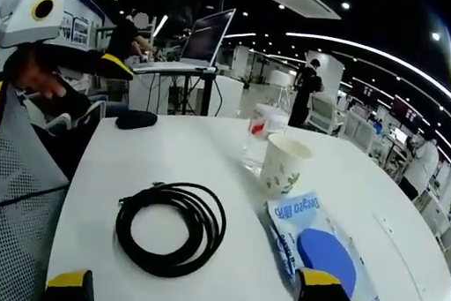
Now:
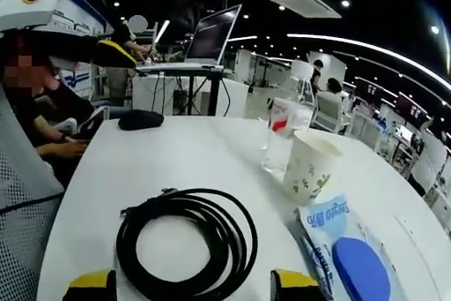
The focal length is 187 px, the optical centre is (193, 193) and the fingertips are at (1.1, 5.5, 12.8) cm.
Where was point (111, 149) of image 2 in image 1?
[109, 147]
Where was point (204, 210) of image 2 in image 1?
[186, 200]
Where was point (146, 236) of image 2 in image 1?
[139, 220]
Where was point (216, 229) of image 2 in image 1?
[194, 215]
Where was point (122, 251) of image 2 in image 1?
[120, 231]
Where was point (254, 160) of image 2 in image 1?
[236, 158]
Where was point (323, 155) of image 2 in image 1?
[292, 156]
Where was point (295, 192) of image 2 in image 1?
[268, 188]
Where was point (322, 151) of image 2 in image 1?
[291, 153]
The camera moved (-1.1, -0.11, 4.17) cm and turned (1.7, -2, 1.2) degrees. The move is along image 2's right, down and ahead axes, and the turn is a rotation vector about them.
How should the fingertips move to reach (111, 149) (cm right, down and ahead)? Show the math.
Same point in image 1: (109, 147)
Lens distortion: too large to triangulate
Estimated depth ≈ 28.7 cm
Right of the camera ≈ -13.8 cm
Down from the camera ≈ -7.3 cm
Offset = (right, down, depth) − fingertips = (-13.8, -7.3, 28.7) − (1.1, 5.5, 12.8) = (-14.9, -12.8, 15.9) cm
Between the fingers? no
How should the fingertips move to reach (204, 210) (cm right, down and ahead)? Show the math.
Same point in image 1: (186, 200)
Lens distortion: small
With the camera's turn undone = (186, 200) rotated by (-1.7, 2, -1.2) degrees = (193, 206)
Disparity in x = 193 − 204 = -11 px
Pixels from centre = 193 − 193 = 0 px
Depth = (focal length × move right − pixels from centre × move ahead) / disparity = (187 × (-1.1) − 0 × 4.17) / (-11) = (-205.7 − 0) / (-11) = -205.7 / (-11) = 18.7 cm
Right of the camera = (x − centre x) × depth / focal length = (204 − 193) × 18.7 / 187 = 1.1 cm
Down from the camera = (y − centre y) × depth / focal length = (210 − 193) × 18.7 / 187 = 1.7 cm
Offset = (right, down, depth) − fingertips = (1.1, 1.7, 18.7) − (1.1, 5.5, 12.8) = (0.0, -3.8, 5.9) cm
Between the fingers? no
